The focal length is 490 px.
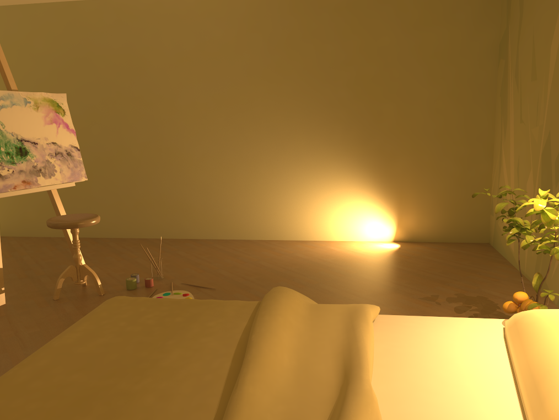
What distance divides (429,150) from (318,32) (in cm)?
151

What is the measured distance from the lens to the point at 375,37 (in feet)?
14.6

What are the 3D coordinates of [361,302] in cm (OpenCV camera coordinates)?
(54, 60, 318)

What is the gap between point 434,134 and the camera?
453 cm

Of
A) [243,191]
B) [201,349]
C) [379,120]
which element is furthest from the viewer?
[243,191]

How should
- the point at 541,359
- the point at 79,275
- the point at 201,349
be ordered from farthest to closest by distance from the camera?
the point at 79,275
the point at 201,349
the point at 541,359

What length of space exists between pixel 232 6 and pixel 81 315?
10.2ft

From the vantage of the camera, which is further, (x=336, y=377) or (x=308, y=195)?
(x=308, y=195)

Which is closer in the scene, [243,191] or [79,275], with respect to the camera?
[79,275]

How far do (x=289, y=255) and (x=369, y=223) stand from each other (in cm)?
93

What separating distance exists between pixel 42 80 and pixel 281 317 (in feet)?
14.6

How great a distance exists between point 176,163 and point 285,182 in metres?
1.14

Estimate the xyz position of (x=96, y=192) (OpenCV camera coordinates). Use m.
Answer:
(-1.93, -0.18, 5.16)

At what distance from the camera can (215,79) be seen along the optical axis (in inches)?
187

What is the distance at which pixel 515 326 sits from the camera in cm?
169

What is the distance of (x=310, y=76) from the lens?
461 centimetres

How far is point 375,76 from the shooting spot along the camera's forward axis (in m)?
4.52

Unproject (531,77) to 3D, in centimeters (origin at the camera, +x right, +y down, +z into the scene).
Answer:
(181, -95, 351)

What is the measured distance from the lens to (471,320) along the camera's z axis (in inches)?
75.5

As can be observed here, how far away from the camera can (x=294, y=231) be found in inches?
193

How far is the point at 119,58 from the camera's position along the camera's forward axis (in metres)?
4.86

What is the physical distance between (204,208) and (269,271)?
140 centimetres
